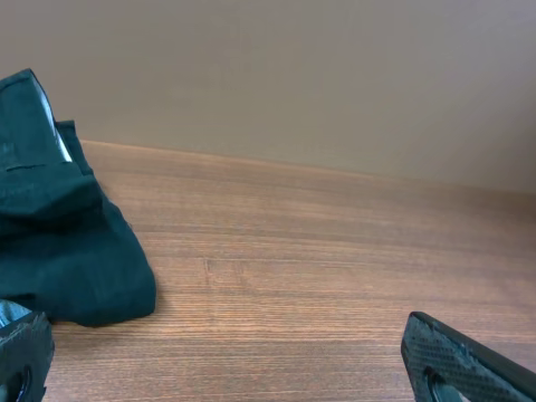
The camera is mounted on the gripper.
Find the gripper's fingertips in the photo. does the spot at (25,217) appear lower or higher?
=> In the photo, the spot at (25,217) appears higher than the gripper's fingertips.
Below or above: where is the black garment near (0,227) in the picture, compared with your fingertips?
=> In the picture, the black garment near (0,227) is above the fingertips.
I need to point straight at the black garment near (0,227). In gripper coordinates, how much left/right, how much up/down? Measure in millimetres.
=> Go 158 mm to the left and 53 mm down.
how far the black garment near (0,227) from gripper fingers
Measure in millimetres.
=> Looks like 220 mm.
